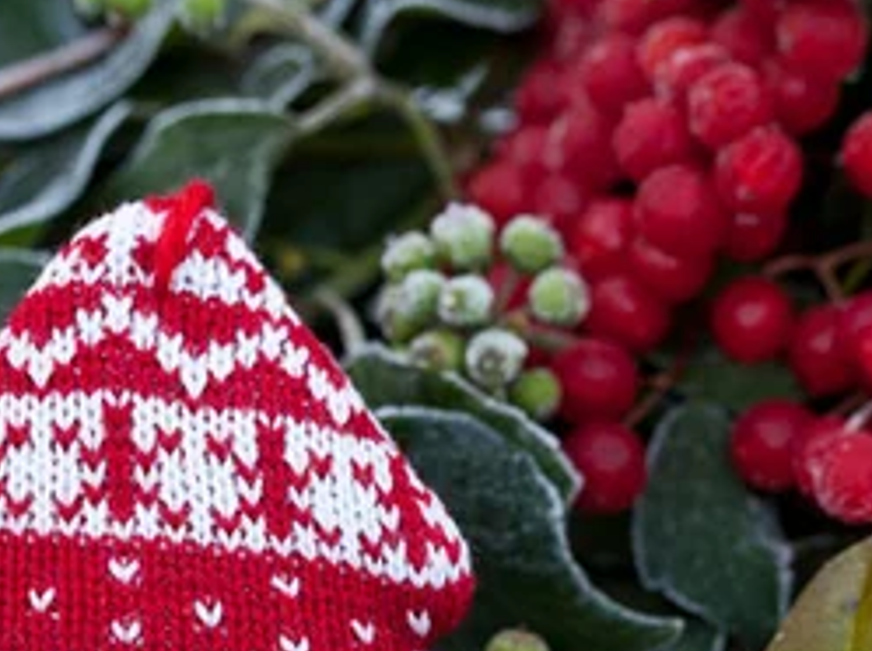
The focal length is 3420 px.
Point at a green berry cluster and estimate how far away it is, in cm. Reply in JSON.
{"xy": [481, 302], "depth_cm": 39.3}
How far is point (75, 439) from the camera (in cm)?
35.3
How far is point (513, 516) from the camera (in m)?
0.39
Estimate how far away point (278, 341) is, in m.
0.36
